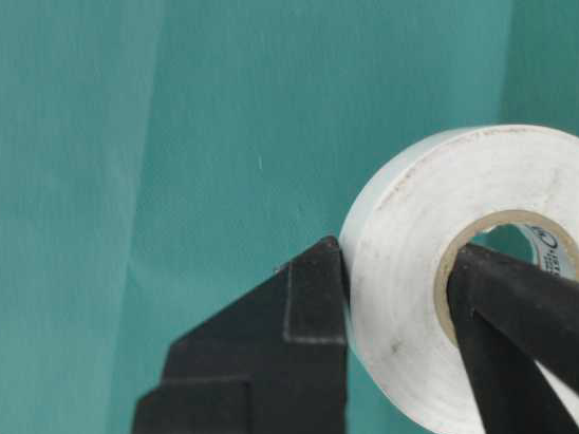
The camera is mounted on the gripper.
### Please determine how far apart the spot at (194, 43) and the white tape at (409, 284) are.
~11.3 cm

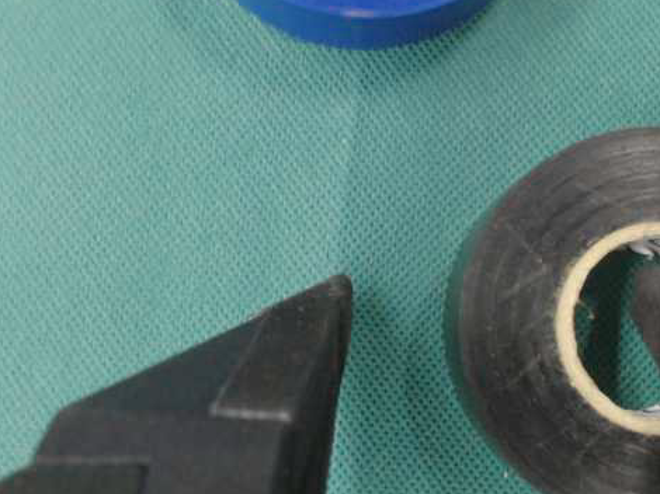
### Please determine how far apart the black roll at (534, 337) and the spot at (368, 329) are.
~3.3 cm

